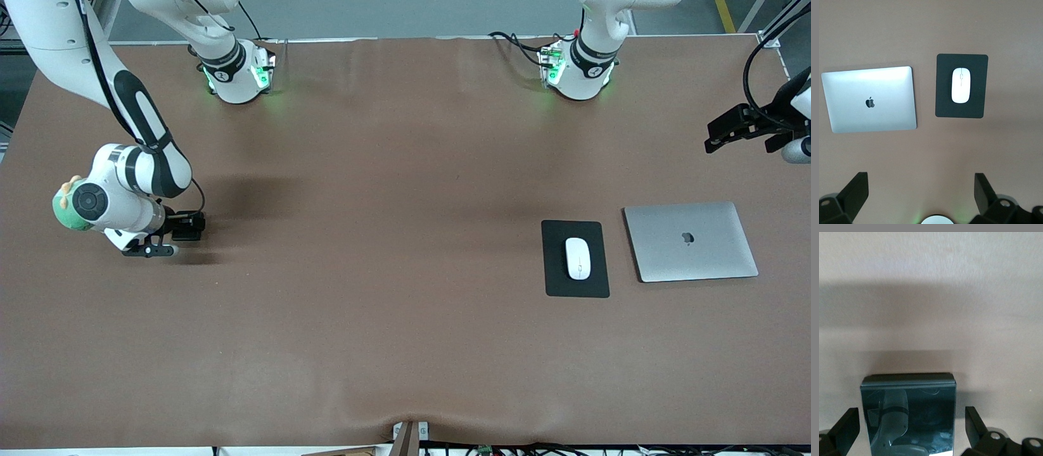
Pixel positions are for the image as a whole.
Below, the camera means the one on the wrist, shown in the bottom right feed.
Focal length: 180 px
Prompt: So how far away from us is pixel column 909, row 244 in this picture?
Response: 11.5 cm

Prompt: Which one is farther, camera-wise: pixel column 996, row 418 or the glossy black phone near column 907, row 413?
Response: pixel column 996, row 418

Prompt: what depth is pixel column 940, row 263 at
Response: 12.0 cm

